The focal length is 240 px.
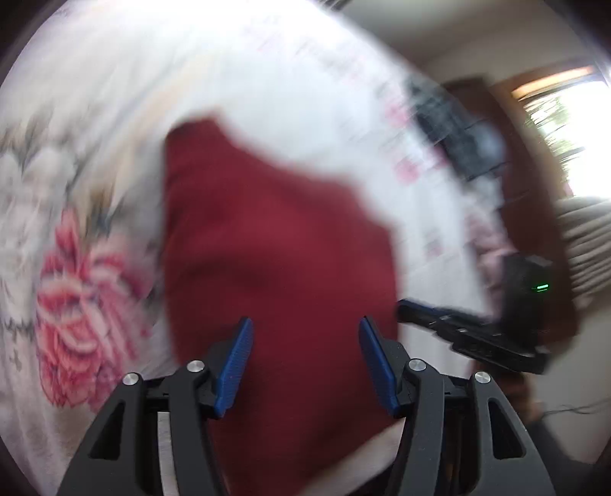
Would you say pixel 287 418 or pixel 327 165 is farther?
pixel 327 165

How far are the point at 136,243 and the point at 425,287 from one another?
1.317ft

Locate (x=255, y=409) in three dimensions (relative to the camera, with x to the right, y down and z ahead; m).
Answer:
(-0.032, 0.095, 0.122)

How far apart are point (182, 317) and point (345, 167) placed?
28.7cm

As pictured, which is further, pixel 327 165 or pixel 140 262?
pixel 327 165

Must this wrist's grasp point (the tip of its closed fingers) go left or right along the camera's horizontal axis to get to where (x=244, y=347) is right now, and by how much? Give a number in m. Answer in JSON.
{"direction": "left", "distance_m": 0.030}

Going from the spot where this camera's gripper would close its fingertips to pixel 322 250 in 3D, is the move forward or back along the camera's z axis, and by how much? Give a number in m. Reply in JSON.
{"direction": "forward", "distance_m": 0.048}

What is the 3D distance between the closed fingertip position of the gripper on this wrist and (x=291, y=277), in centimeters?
3.4

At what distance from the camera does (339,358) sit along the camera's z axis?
164mm

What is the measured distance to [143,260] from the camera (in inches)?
5.15

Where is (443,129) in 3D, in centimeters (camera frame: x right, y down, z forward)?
(45.2, -42.5, 58.5)

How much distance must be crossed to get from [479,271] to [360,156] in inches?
24.06

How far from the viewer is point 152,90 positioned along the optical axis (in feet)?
0.510

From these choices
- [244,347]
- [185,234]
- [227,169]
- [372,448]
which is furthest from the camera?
[372,448]

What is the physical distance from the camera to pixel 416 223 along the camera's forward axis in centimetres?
39.7

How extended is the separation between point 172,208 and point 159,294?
0.189ft

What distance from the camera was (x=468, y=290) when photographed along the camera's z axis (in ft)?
1.717

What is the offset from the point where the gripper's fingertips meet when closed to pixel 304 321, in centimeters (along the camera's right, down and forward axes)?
(-0.2, 0.8, 2.4)

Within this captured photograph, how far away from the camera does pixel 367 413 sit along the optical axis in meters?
0.174

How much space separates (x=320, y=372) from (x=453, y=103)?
1.123 metres

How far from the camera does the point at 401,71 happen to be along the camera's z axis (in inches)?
30.23

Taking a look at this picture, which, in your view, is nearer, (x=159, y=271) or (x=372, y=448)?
(x=159, y=271)

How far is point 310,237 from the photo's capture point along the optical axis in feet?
0.577

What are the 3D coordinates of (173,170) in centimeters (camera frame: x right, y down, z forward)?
(-9.3, -6.1, 13.6)

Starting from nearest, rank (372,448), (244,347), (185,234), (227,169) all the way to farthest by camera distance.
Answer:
(244,347) < (185,234) < (227,169) < (372,448)

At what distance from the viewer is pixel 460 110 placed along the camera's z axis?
0.703m

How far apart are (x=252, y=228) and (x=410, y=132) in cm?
60.1
